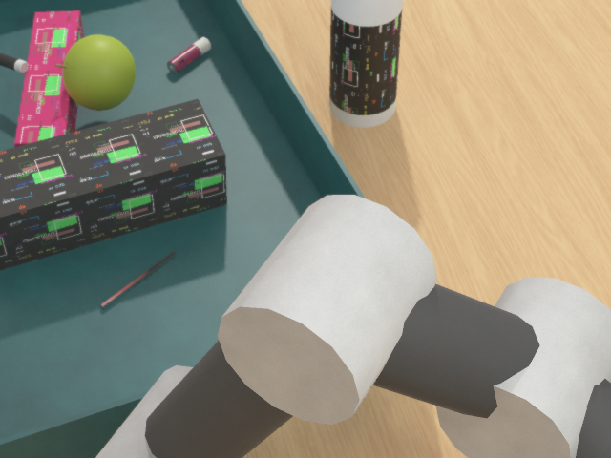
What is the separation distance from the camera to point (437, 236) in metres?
1.065

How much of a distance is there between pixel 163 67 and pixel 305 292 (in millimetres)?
721

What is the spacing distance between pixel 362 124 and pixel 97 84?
0.817 feet

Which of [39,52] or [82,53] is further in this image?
[39,52]

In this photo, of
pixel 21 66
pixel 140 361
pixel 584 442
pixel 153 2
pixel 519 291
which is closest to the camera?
pixel 584 442

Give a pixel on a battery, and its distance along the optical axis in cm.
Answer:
(188, 55), 121.2 cm

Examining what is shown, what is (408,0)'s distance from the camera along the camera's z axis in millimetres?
1299

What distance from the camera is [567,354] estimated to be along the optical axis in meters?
0.616

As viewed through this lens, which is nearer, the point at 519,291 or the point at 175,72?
the point at 519,291

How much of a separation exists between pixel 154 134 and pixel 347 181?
0.173 meters

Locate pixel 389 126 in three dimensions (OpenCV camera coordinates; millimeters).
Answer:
(79, -97, 1163)

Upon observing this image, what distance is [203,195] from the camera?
1.065 meters

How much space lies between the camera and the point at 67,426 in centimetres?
84.6

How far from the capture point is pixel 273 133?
1.152 metres

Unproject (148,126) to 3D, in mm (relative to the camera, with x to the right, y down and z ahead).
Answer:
(-135, -88, 1054)

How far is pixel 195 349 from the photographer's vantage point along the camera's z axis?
97.7cm

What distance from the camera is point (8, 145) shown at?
1141 mm

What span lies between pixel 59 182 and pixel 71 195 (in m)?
0.017
